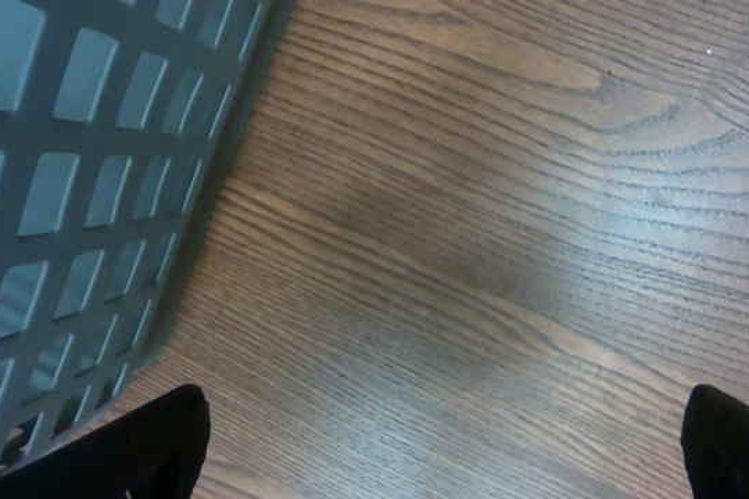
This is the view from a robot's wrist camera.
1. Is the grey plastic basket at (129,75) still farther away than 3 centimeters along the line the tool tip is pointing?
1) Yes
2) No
1) Yes
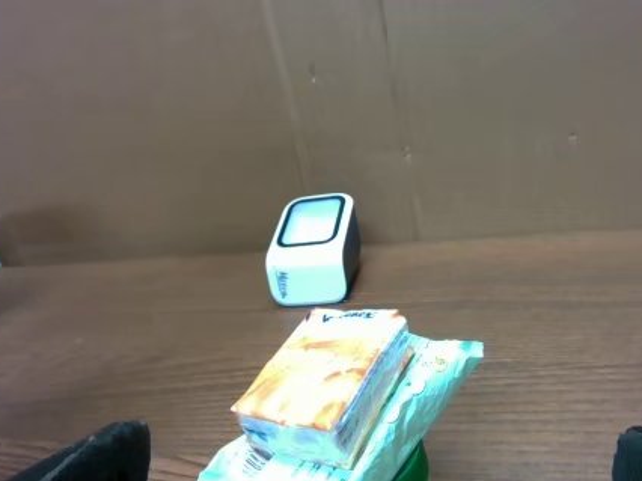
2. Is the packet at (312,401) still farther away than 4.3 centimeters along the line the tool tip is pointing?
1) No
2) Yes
2) Yes
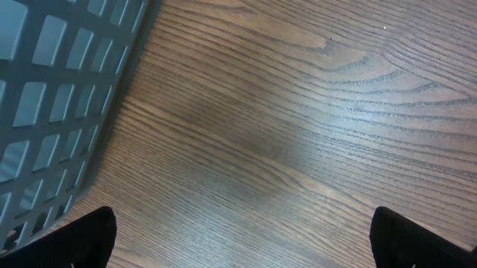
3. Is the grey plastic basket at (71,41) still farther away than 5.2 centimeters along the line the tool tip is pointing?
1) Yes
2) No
1) Yes
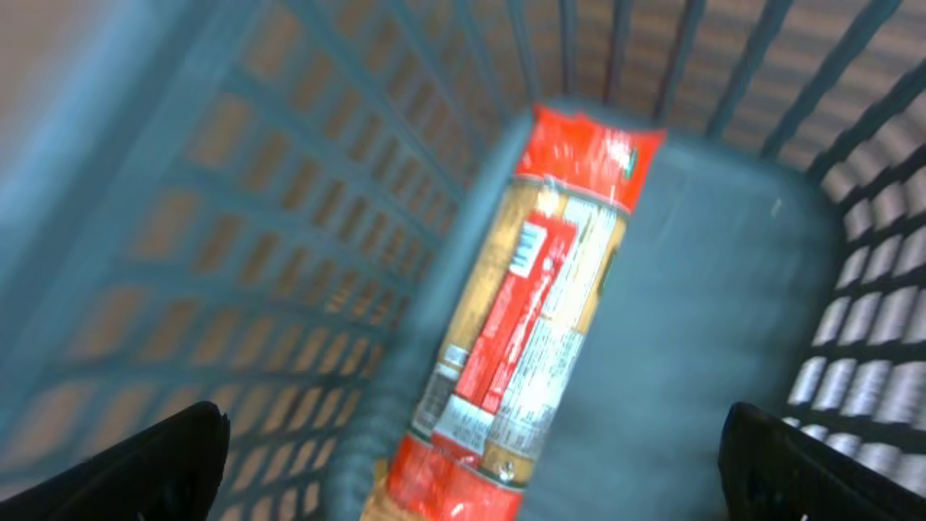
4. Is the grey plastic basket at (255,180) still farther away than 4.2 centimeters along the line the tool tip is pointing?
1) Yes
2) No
1) Yes
